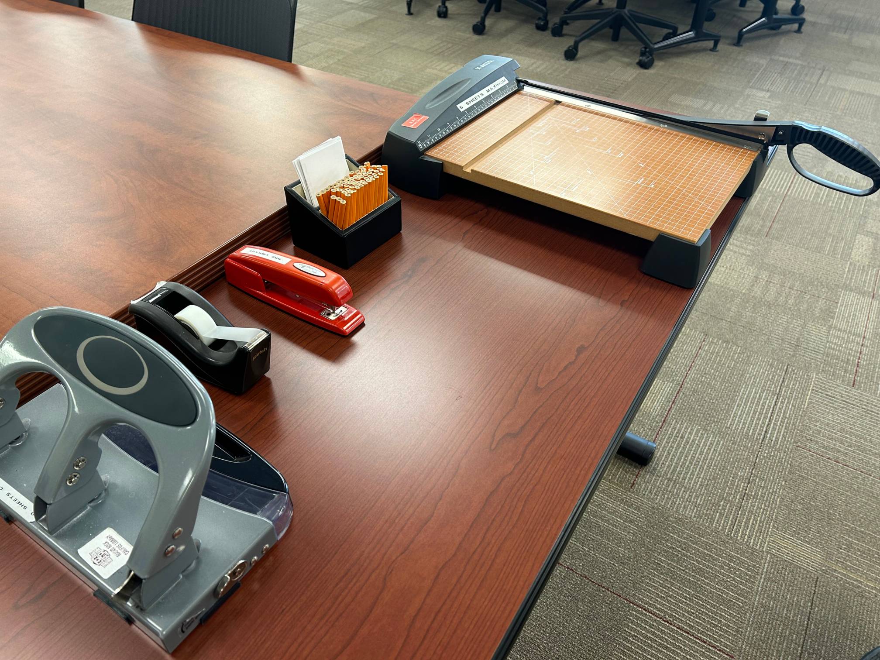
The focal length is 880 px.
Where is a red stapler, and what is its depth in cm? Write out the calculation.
Location: (294, 288)
Edge pixels: (229, 256), (362, 319)
Span in the image = √((362 − 229)² + (319 − 256)²) = 147 px
Physical span ≈ 17.7 cm
Distance = focal length × physical span ÷ span in the image = 880 × 17.7 ÷ 147 = 106.0 cm
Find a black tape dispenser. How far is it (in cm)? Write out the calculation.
Location: (202, 336)
Edge pixels: (139, 297), (264, 373)
Span in the image = √((264 − 139)² + (373 − 297)²) = 146 px
Physical span ≈ 16.0 cm
Distance = focal length × physical span ÷ span in the image = 880 × 16.0 ÷ 146 = 96.4 cm
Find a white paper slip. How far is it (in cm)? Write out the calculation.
Location: (321, 167)
Edge pixels: (303, 194), (342, 138)
Span in the image = √((342 − 303)² + (194 − 138)²) = 68 px
Physical span ≈ 8.5 cm
Distance = focal length × physical span ÷ span in the image = 880 × 8.5 ÷ 68 = 110.0 cm
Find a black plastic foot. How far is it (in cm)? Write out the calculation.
Location: (678, 259)
Edge pixels: (641, 265), (711, 251)
Span in the image = √((711 − 641)² + (265 − 251)²) = 71 px
Physical span ≈ 8.9 cm
Distance = focal length × physical span ÷ span in the image = 880 × 8.9 ÷ 71 = 110.3 cm
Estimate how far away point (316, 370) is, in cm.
99.7
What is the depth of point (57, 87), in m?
1.473
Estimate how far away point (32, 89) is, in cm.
146.3
